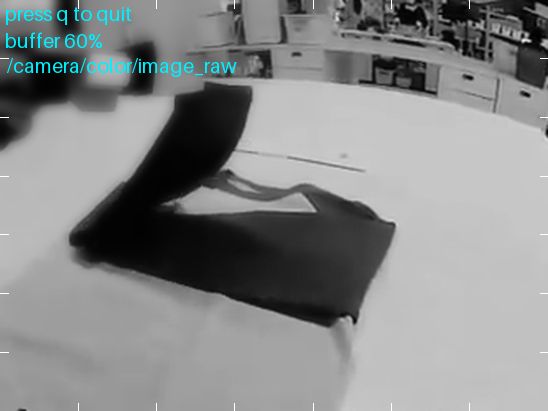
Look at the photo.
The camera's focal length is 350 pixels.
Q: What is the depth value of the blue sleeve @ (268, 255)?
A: 326 mm.
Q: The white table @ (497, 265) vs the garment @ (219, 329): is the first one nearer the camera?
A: No.
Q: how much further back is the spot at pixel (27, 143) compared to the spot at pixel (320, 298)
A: 521 mm.
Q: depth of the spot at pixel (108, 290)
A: 293 mm.
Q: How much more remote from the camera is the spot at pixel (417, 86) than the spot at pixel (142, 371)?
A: 3846 mm.
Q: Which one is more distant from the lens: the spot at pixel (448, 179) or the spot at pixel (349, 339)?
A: The spot at pixel (448, 179).
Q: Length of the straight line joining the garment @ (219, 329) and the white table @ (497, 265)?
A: 298 mm.
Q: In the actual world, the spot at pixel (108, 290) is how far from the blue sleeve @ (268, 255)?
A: 158 mm.
